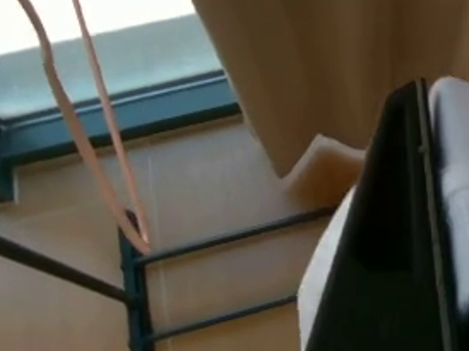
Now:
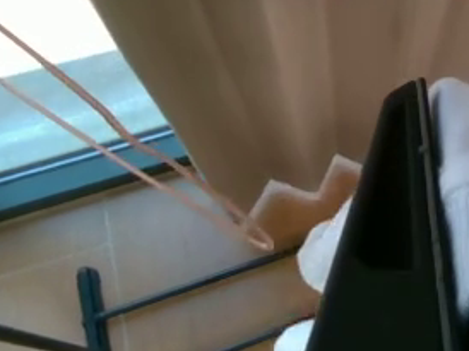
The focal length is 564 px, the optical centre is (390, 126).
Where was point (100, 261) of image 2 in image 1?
[140, 206]
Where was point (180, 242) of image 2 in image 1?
[222, 192]
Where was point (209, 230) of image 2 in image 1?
[252, 182]
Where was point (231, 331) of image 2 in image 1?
[270, 286]
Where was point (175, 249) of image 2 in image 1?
[217, 199]
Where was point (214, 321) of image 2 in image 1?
[253, 275]
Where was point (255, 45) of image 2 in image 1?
out of view
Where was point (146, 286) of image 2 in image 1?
[186, 235]
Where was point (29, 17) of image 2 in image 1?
out of view
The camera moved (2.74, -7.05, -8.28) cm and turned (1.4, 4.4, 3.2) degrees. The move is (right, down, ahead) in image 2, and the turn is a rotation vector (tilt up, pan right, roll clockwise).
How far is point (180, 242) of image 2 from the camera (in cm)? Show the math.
In image 1: (222, 192)
Lens distortion: small
Without the rotation = (222, 192) rotated by (-1.4, -4.4, -3.2) degrees = (178, 219)
Shift in y = 219 − 242 = -23 px
Pixels from centre = 219 − 126 = 93 px
Depth = (focal length × move down − pixels from centre × move ahead) ÷ shift = (564 × (-7.05) − 93 × (-8.28)) ÷ (-23) = (-3976.2 − (-770.04)) ÷ (-23) = -3206.16 ÷ (-23) = 139.4 cm
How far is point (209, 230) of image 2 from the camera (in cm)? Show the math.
In image 1: (252, 182)
Lens distortion: small
Without the rotation = (252, 182) rotated by (-1.4, -4.4, -3.2) degrees = (209, 206)
Shift in y = 206 − 230 = -24 px
Pixels from centre = 206 − 126 = 80 px
Depth = (focal length × move down − pixels from centre × move ahead) ÷ shift = (564 × (-7.05) − 80 × (-8.28)) ÷ (-24) = (-3976.2 − (-662.4)) ÷ (-24) = -3313.8 ÷ (-24) = 138.1 cm
